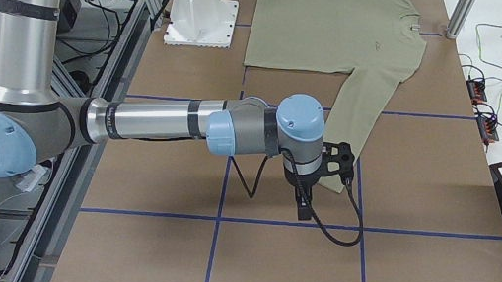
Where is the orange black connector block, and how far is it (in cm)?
(477, 92), 137.6 cm
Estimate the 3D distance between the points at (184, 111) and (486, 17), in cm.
154.1
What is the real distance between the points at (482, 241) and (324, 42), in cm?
85.4
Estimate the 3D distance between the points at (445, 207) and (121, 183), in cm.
94.7
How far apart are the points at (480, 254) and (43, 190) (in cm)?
195.6
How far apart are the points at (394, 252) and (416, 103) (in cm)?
52.6
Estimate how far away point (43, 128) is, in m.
0.604
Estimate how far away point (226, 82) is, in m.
1.314
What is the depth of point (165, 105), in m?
0.726
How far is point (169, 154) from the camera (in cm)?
113.8
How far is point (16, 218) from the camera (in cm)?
176.3
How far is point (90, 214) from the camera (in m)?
1.029
